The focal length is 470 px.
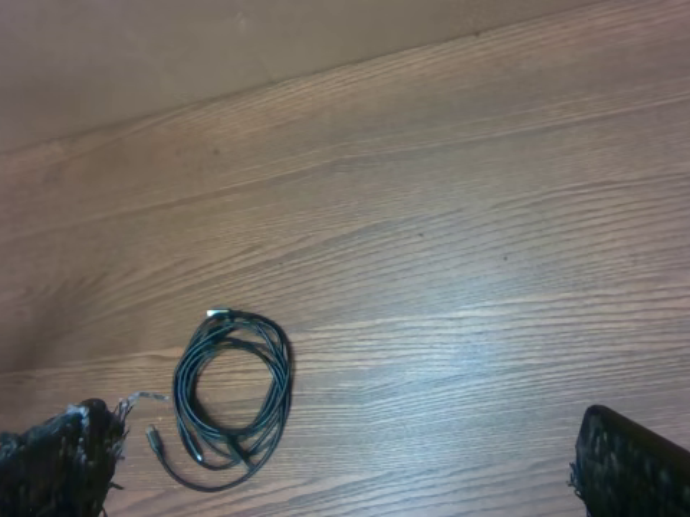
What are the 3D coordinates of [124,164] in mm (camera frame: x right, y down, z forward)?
(-340, -145, 721)

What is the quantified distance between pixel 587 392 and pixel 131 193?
653 millimetres

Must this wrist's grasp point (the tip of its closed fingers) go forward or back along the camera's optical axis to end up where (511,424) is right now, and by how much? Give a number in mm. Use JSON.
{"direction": "forward", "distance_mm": 377}

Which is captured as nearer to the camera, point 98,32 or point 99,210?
point 98,32

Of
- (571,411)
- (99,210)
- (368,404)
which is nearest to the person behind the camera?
(571,411)

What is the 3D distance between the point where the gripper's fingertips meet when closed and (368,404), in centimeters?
43.9

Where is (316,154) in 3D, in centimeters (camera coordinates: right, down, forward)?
(-3.8, -14.2, 63.7)

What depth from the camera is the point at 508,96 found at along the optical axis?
23.25 inches

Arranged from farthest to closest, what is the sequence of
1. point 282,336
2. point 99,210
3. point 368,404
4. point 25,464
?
point 99,210
point 282,336
point 368,404
point 25,464

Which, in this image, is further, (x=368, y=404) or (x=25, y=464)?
(x=368, y=404)

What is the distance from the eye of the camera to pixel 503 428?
47.2cm

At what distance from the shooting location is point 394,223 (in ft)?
1.885

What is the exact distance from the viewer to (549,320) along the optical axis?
0.493 m

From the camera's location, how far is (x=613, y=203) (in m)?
0.515

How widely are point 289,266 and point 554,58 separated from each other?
1.420 ft

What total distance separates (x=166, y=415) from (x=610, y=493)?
57.5 centimetres

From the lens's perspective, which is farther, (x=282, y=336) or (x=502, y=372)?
(x=282, y=336)

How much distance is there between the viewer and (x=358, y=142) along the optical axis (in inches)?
24.59

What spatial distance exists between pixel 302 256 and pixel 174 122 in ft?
1.058

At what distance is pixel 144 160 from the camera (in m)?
0.713

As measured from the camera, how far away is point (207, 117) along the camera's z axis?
0.708 meters

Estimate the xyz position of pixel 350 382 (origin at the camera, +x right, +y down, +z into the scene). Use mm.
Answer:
(6, 140, 527)

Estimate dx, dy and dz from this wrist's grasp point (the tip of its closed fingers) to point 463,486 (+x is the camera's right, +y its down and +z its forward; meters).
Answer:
(0.118, 0.195, 0.370)

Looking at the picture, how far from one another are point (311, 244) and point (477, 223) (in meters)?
0.206

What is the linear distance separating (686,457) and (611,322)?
466mm

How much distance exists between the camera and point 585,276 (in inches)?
19.59

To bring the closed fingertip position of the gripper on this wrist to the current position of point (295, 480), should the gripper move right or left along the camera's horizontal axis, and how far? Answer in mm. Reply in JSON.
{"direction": "left", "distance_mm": 55}
